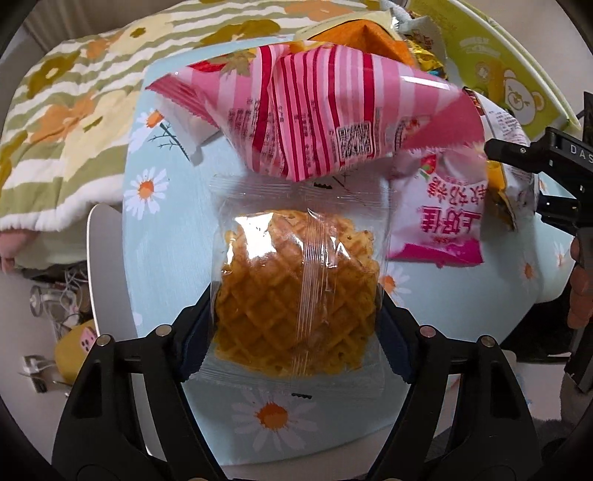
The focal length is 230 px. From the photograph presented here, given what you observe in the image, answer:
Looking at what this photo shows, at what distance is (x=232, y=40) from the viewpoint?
46.6 cm

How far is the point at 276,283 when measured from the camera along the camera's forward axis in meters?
0.09

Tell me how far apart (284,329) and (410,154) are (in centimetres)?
12.2

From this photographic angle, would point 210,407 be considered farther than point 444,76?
No

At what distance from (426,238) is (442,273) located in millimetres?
37

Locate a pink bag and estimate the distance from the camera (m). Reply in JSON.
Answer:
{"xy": [437, 219], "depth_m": 0.132}

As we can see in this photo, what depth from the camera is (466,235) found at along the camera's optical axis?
139mm

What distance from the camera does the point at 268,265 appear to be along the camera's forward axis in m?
0.09

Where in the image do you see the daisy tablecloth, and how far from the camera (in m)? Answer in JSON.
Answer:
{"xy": [167, 240], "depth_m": 0.132}

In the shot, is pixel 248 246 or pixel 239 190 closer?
pixel 248 246

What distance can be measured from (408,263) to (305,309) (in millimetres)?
93

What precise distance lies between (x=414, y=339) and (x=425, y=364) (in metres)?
0.01

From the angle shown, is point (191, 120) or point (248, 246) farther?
point (191, 120)

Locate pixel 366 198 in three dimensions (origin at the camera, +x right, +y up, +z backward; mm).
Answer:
(47, 19, -149)

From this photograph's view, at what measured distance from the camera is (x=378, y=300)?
0.10 m

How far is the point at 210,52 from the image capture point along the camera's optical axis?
0.642 ft

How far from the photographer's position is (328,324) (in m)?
0.09

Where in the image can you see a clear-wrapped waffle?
[296, 292]

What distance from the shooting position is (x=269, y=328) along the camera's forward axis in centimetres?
8.6

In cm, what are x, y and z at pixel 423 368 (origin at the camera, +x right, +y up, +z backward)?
(3.8, -4.3, -5.1)
